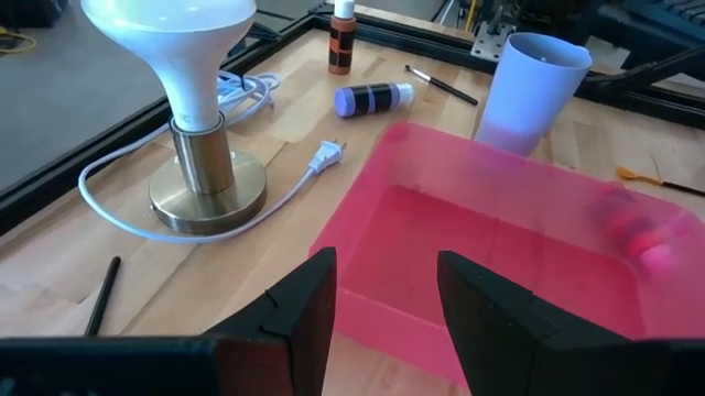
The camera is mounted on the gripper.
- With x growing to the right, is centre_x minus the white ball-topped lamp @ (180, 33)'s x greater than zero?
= yes
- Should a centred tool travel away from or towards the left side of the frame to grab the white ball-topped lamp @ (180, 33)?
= towards
